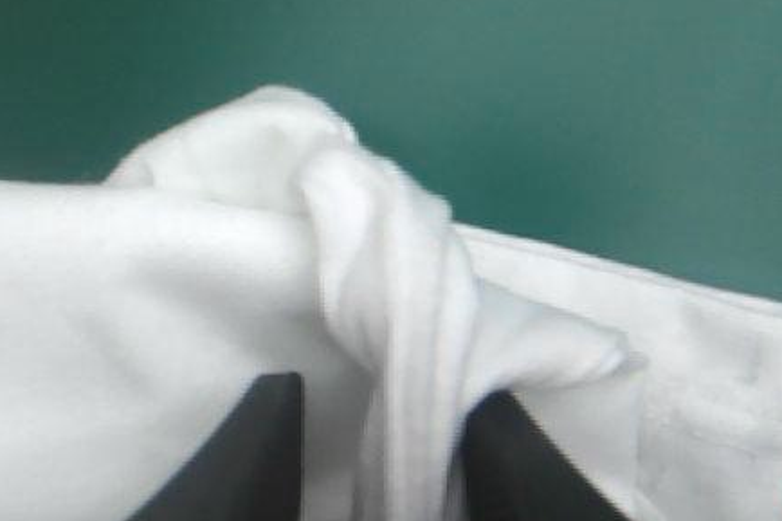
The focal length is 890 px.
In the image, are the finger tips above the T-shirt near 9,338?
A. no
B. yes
A

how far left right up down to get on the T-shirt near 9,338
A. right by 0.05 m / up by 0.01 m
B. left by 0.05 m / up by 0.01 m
B

